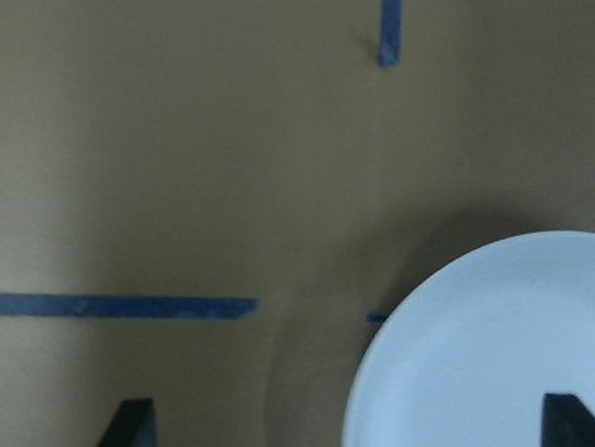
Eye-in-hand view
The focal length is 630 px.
Judge whether pixel 247,101 lies more than 20 cm away from the camera. Answer yes or no. Answer: yes
What's the camera's distance to pixel 259,406? Answer: 30.7 cm
Is pixel 241,67 nearer the camera than pixel 573,405, or is it the reverse? Answer: pixel 573,405
